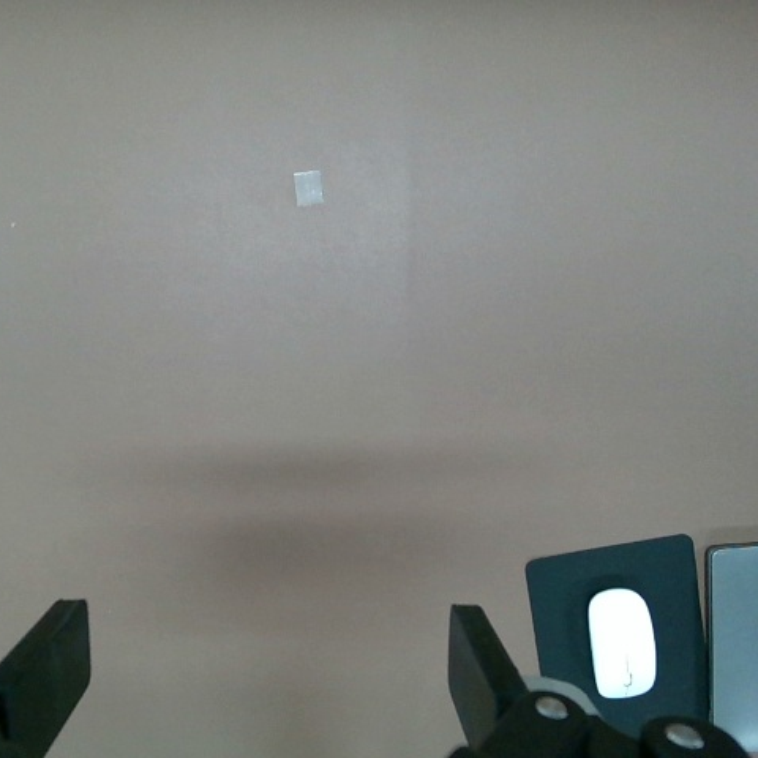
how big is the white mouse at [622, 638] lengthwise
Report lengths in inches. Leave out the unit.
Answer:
4.0
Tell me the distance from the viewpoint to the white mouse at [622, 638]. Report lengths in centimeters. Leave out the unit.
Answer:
57.4
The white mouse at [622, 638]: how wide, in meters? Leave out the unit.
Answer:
0.060
